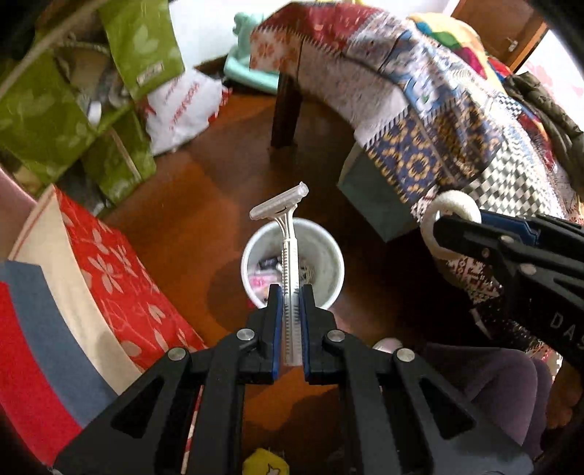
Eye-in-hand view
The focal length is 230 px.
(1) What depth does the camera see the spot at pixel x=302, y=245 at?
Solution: 19.4 inches
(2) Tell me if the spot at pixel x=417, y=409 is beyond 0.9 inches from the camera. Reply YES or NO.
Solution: YES
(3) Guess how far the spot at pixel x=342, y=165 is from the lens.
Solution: 28.2 inches
